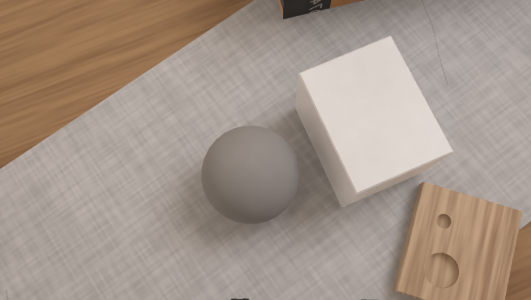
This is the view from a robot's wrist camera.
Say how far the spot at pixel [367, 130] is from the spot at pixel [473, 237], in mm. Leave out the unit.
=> 97
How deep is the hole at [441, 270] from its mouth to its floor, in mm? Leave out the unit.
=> 4
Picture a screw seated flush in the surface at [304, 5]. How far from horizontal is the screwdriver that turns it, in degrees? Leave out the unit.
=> 0
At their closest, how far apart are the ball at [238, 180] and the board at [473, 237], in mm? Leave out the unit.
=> 72
